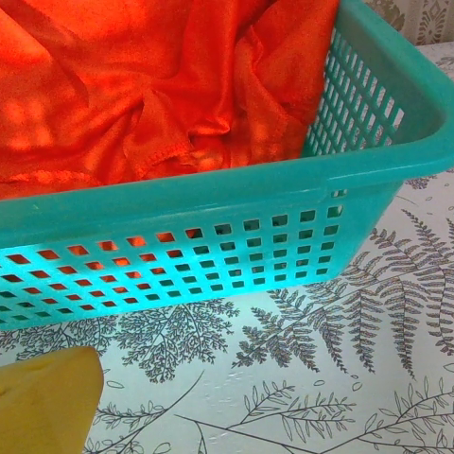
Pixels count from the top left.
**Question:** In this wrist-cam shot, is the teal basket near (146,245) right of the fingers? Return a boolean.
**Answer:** False

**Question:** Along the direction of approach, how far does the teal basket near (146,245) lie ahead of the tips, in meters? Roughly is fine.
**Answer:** Something like 0.05 m.

